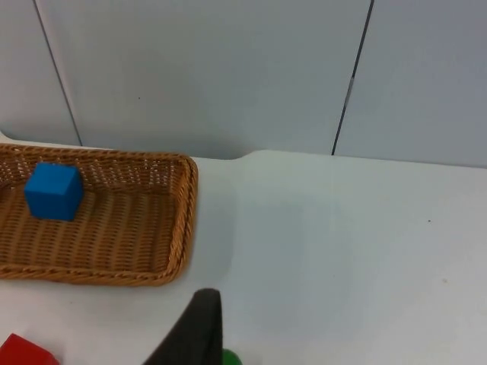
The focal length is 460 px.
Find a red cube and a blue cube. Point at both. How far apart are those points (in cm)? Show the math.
Red cube: pixel (17, 351), depth ≈ 46.0 cm
Blue cube: pixel (53, 190), depth ≈ 56.9 cm
Offset in the image plane ≈ 16.0 cm
Depth offset = 56.9 − 46.0 = 10.9 cm
Distance = √(offset in the image plane² + depth offset²) = √(16.0² + 10.9²) = 19.4 cm
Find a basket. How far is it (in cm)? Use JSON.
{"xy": [127, 237], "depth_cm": 59.2}
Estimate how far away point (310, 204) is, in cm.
65.5
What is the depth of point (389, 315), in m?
0.548
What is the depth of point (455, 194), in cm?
67.2
